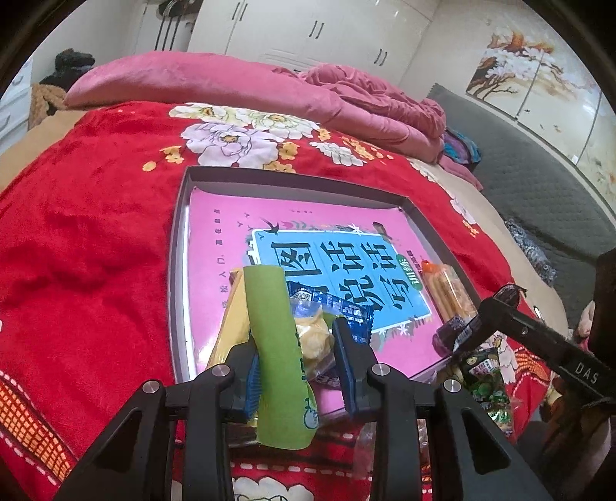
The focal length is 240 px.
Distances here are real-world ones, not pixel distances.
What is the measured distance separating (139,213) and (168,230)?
0.038 metres

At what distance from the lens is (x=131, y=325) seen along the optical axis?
120 millimetres

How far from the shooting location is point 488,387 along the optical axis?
14.8cm

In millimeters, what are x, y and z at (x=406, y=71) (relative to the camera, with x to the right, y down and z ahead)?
(1241, -2320, 1952)

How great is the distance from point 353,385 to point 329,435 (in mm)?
80

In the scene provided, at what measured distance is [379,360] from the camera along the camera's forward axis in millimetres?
168

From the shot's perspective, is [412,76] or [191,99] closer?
[191,99]

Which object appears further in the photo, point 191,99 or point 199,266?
point 191,99

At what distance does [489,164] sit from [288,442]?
5.990ft

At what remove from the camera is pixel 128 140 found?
238 mm

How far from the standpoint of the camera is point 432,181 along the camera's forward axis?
1.669 feet

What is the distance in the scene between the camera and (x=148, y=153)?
0.760ft

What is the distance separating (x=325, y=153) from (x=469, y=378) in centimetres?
36.5

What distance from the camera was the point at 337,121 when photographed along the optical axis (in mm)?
571

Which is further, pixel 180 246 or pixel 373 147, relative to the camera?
pixel 373 147

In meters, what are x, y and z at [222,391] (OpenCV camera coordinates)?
(-0.028, 0.044, 0.071)

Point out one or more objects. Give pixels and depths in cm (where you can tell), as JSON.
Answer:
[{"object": "green packet", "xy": [273, 328], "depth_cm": 8.7}, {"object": "orange biscuit packet", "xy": [448, 287], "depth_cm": 22.7}, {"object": "yellow bag", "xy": [314, 339], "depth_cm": 10.5}, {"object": "grey tray", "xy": [177, 269], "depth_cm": 14.5}, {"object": "blue packet", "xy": [330, 304]}]

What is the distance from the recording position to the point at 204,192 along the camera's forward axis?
0.215 meters
